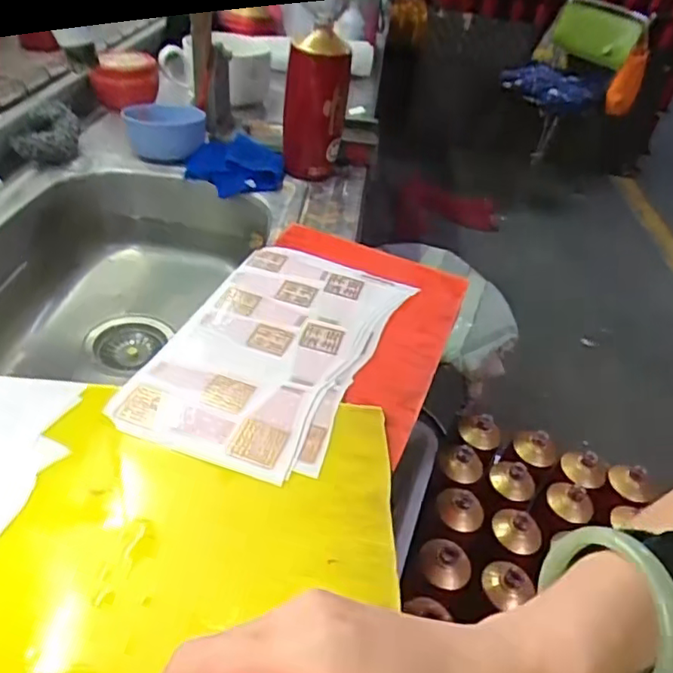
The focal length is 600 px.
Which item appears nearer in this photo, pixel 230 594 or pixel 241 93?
pixel 230 594

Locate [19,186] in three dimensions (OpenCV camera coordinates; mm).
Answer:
(-370, -175, 701)

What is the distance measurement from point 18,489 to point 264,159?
1.778 feet

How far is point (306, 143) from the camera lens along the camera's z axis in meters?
0.810

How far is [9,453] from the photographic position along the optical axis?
0.440 metres

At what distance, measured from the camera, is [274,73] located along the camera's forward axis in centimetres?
113.9

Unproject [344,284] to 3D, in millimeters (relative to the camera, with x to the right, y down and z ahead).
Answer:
(8, -55, 627)

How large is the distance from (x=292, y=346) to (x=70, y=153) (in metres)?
0.452

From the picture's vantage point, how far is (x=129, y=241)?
790 mm

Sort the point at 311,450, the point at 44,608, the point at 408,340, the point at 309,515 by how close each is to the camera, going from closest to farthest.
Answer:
1. the point at 44,608
2. the point at 309,515
3. the point at 311,450
4. the point at 408,340

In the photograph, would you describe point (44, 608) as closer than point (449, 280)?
Yes

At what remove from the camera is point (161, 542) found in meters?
0.372

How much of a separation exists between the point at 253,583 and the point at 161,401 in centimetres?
16.3

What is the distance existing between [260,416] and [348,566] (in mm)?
135

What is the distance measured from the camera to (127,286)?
752mm

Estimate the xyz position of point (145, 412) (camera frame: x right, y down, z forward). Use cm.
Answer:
(-14.3, 5.7, 44.9)

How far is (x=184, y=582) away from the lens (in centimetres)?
35.8

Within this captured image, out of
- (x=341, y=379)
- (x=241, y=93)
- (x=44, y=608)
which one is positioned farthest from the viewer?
(x=241, y=93)

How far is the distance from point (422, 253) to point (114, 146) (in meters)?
0.654

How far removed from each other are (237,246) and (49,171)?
9.95 inches

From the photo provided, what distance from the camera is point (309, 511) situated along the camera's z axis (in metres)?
0.400

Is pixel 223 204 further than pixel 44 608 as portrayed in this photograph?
Yes

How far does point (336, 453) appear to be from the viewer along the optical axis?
0.437 m
